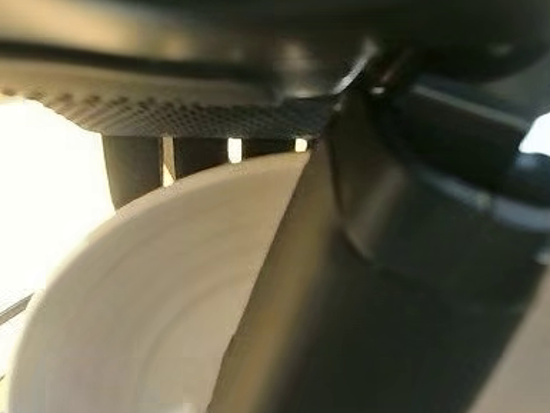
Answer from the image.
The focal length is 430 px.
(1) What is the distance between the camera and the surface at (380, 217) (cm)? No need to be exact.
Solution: 5 cm
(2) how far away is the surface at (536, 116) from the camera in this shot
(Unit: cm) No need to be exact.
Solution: 6 cm
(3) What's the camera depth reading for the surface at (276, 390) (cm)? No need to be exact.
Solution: 6 cm
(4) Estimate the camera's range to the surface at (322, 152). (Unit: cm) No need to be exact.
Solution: 6 cm
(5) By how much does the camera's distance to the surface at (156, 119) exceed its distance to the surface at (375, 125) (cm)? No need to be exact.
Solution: 2 cm
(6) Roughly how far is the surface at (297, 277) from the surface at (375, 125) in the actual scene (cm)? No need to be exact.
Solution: 2 cm
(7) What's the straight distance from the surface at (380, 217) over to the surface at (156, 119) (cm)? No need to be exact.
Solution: 4 cm
